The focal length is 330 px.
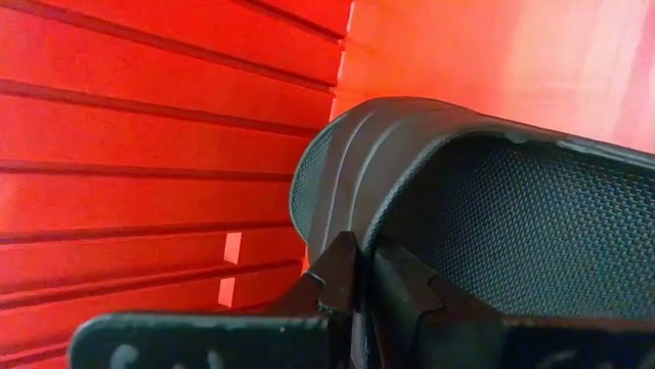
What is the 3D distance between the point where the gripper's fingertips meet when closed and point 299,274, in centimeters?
14.6

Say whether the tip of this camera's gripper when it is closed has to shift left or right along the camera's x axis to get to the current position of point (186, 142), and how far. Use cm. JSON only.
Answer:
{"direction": "left", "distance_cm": 8.7}

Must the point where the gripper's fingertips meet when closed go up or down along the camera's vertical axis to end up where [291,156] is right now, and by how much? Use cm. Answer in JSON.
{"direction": "up", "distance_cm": 4.0}

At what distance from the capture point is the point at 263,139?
20.3 cm

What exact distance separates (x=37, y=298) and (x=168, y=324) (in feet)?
0.573

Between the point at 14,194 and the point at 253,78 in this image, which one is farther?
the point at 253,78

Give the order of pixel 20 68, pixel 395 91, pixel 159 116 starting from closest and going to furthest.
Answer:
1. pixel 20 68
2. pixel 159 116
3. pixel 395 91

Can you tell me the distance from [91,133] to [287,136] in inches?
4.06

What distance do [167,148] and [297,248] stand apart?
11.1 centimetres

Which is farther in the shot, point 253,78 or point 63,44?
point 253,78

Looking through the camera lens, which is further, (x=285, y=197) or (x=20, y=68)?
(x=285, y=197)

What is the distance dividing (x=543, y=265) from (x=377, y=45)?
0.540 feet

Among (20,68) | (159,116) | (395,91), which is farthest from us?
(395,91)

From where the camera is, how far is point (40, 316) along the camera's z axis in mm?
157

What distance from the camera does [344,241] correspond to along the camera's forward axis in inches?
3.70

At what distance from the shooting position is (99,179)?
0.515ft

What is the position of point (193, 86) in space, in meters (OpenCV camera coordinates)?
(-0.071, -0.053, 0.172)

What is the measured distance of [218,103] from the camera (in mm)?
182

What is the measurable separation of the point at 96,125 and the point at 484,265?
18.1 cm

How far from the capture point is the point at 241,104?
0.622 ft

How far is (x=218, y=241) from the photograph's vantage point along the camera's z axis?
0.662 ft

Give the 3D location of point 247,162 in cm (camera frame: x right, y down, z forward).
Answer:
(-5.0, -1.5, 20.0)

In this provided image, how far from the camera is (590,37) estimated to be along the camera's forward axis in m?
0.134

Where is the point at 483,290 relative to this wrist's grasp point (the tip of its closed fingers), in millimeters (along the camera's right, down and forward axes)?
(53, 23, 26)

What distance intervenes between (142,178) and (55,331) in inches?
3.39

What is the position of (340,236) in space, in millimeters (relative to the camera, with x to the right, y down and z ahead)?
(3, 14, 98)

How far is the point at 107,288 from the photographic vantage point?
0.171 metres
